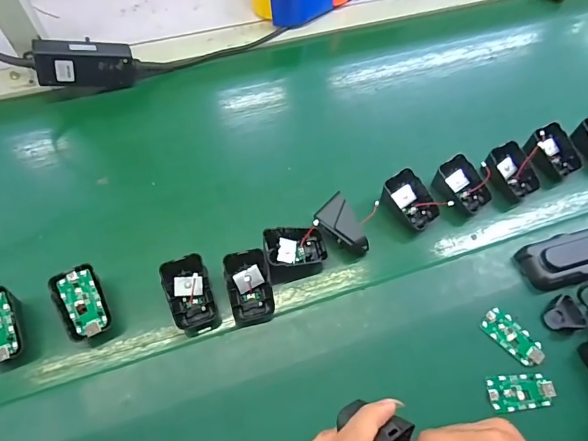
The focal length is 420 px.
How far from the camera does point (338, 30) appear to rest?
69.3 centimetres

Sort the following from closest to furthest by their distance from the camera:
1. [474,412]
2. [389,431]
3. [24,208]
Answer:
[389,431] < [474,412] < [24,208]

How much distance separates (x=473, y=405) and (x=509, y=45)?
1.788 feet

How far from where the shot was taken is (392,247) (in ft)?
1.644

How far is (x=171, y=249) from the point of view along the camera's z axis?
69.3 cm

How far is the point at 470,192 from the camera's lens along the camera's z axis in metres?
0.506

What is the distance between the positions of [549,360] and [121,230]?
58.6 cm

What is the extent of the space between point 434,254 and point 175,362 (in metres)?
0.308

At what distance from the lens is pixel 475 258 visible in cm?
47.1

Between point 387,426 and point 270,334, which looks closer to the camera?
point 387,426

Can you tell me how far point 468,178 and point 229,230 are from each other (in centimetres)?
40.4

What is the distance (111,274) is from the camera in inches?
24.74

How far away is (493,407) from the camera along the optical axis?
0.407 metres

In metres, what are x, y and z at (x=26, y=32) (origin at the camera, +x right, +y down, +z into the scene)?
(-0.333, -0.234, 0.516)

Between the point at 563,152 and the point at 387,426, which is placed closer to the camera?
the point at 387,426

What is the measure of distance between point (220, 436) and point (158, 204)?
0.399m

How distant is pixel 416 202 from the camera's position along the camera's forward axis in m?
0.497

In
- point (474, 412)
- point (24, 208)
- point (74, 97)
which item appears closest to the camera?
point (474, 412)

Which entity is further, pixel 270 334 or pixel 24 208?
pixel 24 208

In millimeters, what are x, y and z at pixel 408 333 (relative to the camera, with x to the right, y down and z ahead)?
(118, 116, 434)

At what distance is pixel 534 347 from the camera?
43.0cm

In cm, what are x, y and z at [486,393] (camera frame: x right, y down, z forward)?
(18.7, 16.9, 41.1)

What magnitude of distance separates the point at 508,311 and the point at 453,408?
0.395 ft
